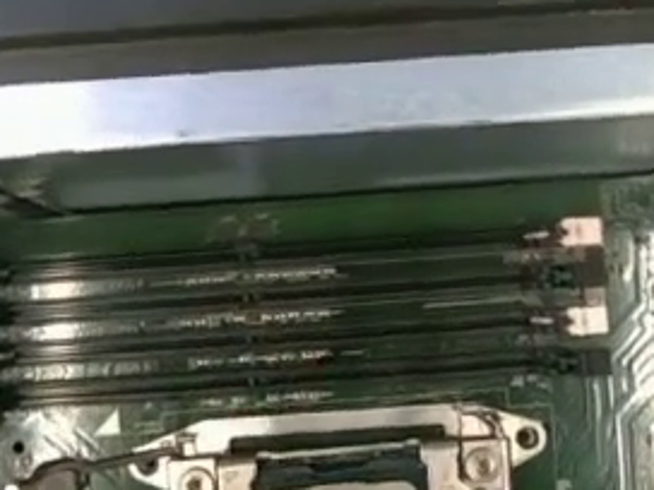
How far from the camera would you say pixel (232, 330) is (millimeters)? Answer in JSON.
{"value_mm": 233}
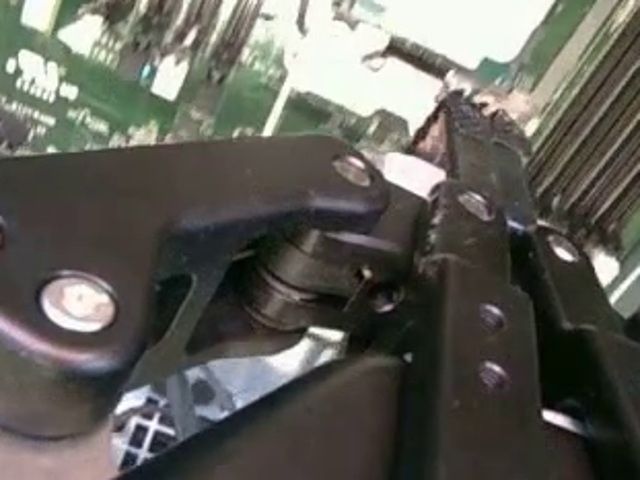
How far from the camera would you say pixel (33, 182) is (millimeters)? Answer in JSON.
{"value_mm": 83}
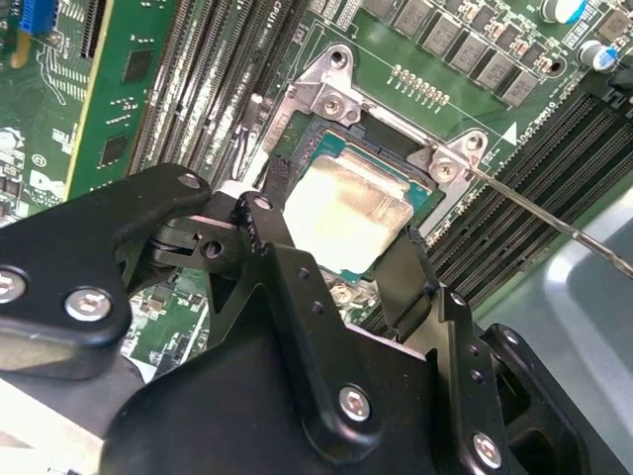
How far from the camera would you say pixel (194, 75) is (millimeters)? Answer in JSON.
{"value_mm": 128}
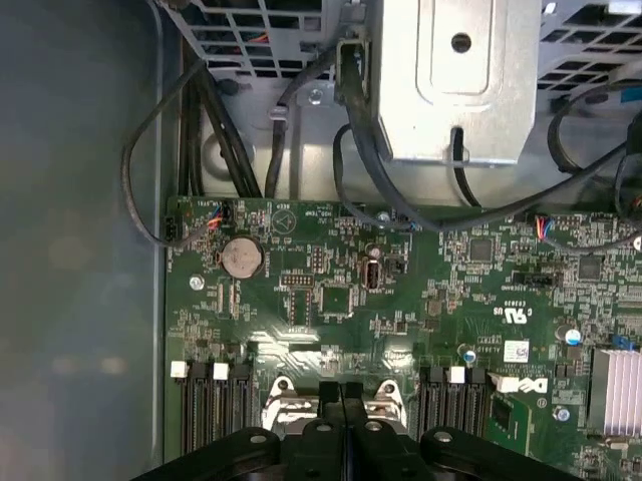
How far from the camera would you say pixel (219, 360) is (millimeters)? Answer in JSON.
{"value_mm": 207}
